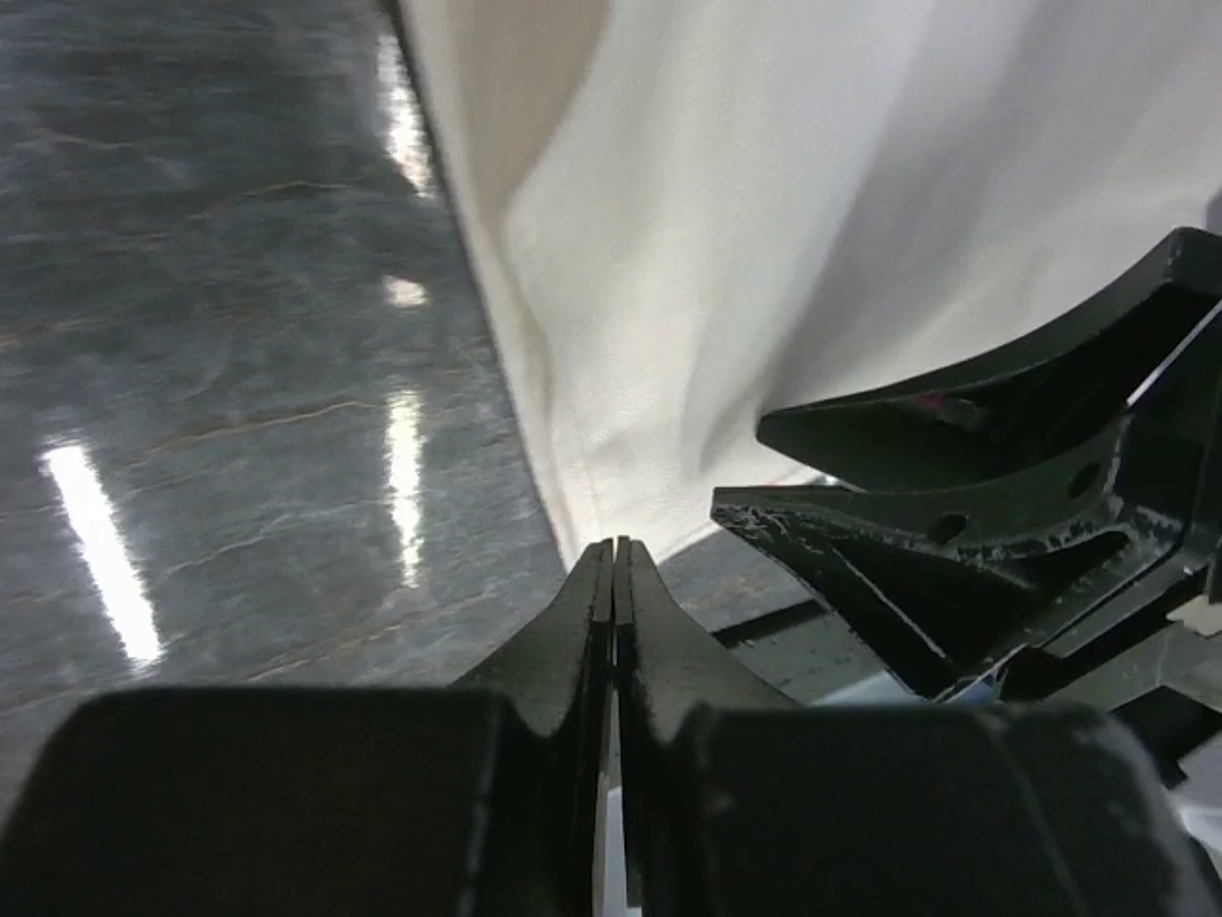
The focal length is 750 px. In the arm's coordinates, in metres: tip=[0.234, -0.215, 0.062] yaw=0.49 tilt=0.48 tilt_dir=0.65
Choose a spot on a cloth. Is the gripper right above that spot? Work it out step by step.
Cloth: at (736, 209)
Where the gripper would land: (507, 388)
Gap right in the picture ≈ 0.061 m
Gap up in the picture ≈ 0.033 m
Picture right, in the arm's axes = (cos(yaw), sin(yaw)) = (cos(0.49), sin(0.49)) = (0.882, 0.471)
Picture up, in the arm's axes = (-sin(yaw), cos(yaw)) = (-0.471, 0.882)
Move = gap right × picture right + gap up × picture up = 0.061 × (0.882, 0.471) + 0.033 × (-0.471, 0.882) = (0.038, 0.058) m
New position = tip + move = (0.234, -0.215) + (0.038, 0.058) = (0.272, -0.157) m
Distance to move = √(0.038² + 0.058²) = 0.069 m
Lined up (within 0.02 m)? 0.069 ≥ 0.02, so no
